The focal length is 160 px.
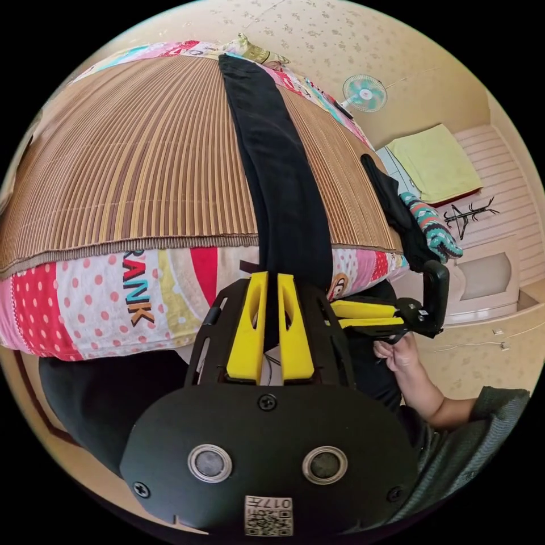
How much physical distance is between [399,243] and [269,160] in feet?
2.436

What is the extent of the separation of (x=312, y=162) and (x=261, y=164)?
202 millimetres

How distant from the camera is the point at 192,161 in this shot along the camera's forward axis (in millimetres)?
152

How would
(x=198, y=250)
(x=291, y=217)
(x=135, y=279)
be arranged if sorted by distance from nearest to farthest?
(x=135, y=279), (x=198, y=250), (x=291, y=217)

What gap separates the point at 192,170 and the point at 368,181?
65.7 cm

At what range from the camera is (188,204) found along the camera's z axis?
145 millimetres

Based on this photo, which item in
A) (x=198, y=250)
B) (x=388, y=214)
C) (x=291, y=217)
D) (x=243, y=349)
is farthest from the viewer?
(x=388, y=214)

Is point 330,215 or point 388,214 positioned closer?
point 330,215

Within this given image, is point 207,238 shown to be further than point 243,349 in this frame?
Yes

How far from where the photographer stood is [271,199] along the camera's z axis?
194mm

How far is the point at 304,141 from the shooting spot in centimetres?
33.3

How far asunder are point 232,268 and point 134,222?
11.2cm

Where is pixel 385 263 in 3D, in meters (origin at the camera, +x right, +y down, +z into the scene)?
(0.343, -0.047, 0.430)

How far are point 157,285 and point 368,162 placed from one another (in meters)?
0.870

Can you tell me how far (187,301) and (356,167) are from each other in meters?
0.711

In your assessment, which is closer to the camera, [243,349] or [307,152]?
[243,349]

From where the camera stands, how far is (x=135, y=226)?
0.113 metres

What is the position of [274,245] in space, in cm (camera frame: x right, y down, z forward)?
(-0.1, -3.9, 18.8)

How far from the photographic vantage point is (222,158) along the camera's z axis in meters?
0.177

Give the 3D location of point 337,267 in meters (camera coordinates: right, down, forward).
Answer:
(0.114, -0.020, 0.281)

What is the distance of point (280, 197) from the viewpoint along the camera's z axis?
0.207 meters

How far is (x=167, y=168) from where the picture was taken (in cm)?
13.4

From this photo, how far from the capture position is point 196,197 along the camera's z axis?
15.1 cm
